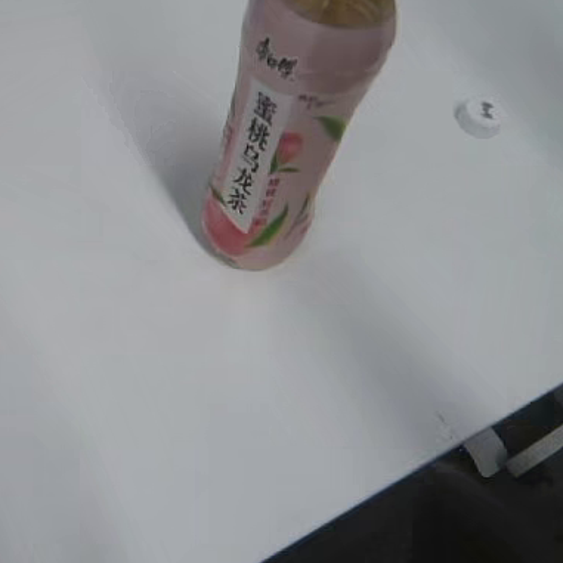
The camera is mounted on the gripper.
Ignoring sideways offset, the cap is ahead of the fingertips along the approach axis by 40.0 centimeters.
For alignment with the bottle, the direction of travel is right.
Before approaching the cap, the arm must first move 19.3 centimeters right and 2.0 centimeters up.
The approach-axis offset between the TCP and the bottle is 23.3 centimeters.
